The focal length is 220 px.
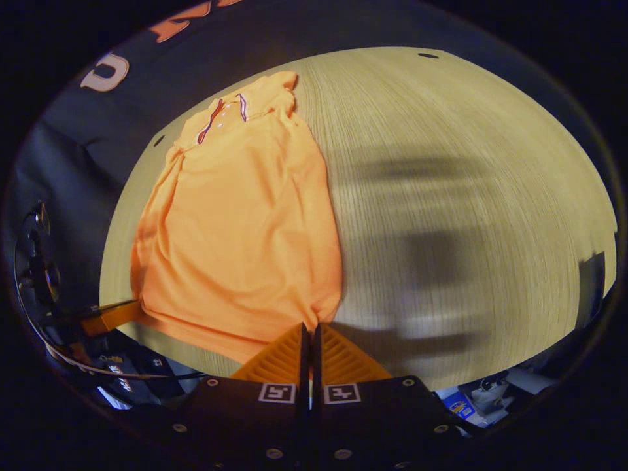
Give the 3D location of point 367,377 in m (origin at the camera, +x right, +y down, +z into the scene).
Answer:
(0.024, 0.071, 0.072)

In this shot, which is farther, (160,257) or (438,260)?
(160,257)

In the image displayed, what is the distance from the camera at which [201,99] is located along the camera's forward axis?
0.48 meters

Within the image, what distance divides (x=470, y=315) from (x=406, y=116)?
0.22 m

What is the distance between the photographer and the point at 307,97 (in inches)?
9.89

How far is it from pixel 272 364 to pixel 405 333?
0.08 metres

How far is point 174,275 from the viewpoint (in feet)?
0.59

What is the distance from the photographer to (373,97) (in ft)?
0.68

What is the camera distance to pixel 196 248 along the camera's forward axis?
0.605ft

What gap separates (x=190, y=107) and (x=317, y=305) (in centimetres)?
79.0

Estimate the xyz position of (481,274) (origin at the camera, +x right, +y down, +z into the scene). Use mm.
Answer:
(112, 28, 106)

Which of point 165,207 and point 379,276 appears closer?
point 379,276

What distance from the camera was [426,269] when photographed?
12.1 centimetres

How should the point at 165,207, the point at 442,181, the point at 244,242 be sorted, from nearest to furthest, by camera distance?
the point at 442,181 → the point at 244,242 → the point at 165,207

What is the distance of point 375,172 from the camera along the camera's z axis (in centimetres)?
16.1

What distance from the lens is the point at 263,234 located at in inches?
6.44

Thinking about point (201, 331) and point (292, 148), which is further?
point (292, 148)

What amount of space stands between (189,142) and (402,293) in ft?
1.34

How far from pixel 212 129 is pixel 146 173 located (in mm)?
253

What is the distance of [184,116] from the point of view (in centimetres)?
46.8

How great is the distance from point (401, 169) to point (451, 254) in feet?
0.28

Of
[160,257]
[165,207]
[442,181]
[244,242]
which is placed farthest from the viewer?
[165,207]

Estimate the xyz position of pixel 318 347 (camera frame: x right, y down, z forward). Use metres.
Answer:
(0.003, 0.071, 0.103)
